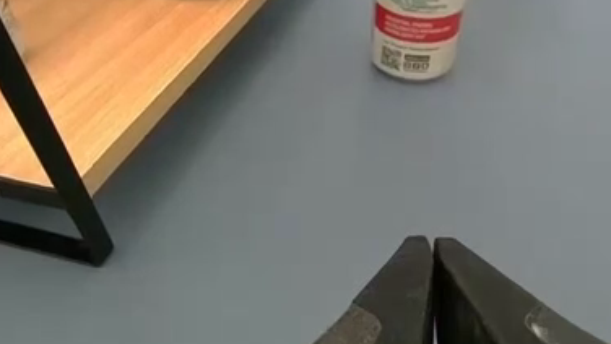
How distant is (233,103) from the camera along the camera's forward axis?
0.332 metres

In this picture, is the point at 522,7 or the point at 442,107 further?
the point at 522,7

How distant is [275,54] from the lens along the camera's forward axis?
1.221 feet

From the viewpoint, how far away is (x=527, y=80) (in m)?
0.343

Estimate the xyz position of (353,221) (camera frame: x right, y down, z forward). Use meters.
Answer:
(0.024, 0.024, 0.256)

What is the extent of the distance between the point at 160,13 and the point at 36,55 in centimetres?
6.9

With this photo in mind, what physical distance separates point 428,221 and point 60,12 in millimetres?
239

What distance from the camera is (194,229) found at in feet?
0.842

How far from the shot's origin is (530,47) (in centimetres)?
37.4

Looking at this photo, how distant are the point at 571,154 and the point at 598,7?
21.6 cm

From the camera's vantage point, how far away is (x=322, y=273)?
0.234m

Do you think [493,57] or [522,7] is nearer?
[493,57]

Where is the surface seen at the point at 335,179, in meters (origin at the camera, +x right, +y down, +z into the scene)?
(0.017, 0.004, 0.278)

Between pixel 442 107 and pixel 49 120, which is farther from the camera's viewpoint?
pixel 442 107

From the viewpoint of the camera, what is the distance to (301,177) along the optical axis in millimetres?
280

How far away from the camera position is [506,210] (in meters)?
0.256

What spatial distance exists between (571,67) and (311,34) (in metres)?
0.191
